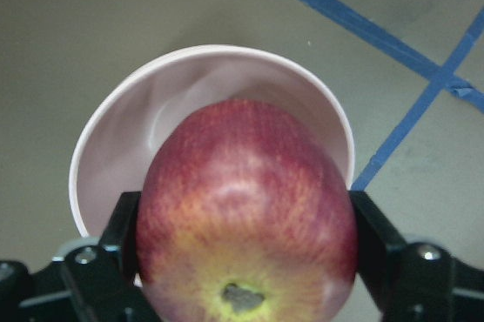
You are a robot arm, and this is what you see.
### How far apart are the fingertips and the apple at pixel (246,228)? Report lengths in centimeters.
around 5.5 cm

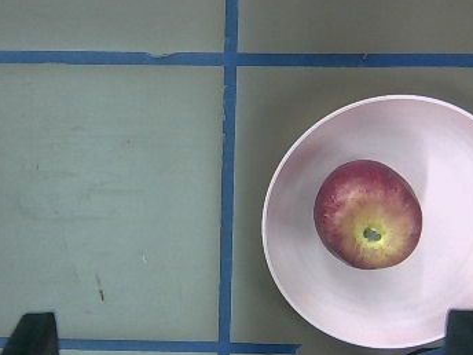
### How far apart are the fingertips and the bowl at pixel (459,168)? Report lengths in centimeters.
around 38.2 cm

